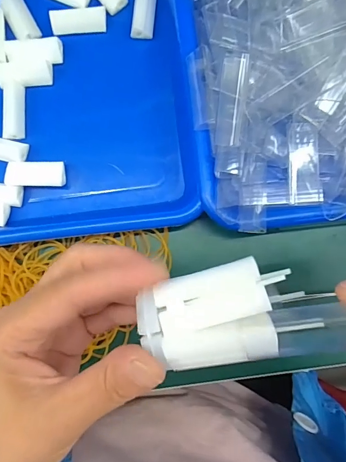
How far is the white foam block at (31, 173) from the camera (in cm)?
28.5
